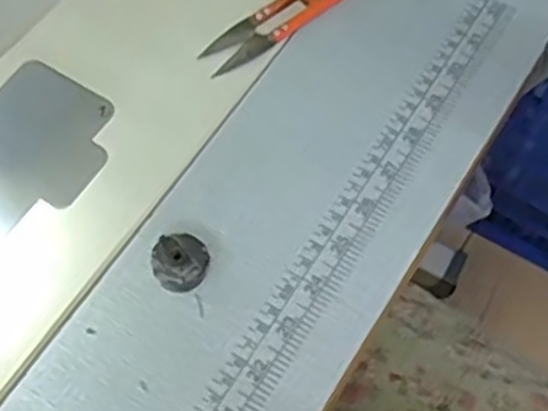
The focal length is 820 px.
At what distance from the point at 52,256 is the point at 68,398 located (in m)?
0.07

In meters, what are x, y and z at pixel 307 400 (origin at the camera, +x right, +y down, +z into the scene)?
(0.015, 0.089, 0.375)

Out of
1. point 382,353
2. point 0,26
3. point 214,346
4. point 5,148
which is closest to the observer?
point 0,26

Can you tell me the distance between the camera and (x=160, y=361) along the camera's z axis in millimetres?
384

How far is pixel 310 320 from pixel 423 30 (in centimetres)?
19.2

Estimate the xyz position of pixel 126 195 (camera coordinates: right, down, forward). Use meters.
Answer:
(-0.077, -0.005, 0.424)

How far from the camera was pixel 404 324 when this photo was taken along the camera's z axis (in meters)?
0.61

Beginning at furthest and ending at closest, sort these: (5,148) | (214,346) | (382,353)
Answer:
(382,353)
(5,148)
(214,346)

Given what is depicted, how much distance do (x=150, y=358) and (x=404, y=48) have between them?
229mm

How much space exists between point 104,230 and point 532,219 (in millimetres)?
882

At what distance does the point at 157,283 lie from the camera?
399 millimetres

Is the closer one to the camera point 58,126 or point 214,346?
point 214,346

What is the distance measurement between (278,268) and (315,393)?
64mm

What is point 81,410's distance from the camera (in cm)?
37.0

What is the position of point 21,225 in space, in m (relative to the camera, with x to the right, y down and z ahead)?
(-0.130, 0.010, 0.414)

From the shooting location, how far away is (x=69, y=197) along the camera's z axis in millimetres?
423

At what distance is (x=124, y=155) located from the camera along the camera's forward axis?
0.43 metres

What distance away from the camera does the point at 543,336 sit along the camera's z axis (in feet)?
3.98

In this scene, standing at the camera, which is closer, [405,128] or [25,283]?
[25,283]

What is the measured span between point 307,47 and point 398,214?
0.11m

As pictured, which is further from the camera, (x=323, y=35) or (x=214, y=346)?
(x=323, y=35)

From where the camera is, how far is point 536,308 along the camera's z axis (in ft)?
3.91

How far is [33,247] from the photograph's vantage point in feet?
1.34
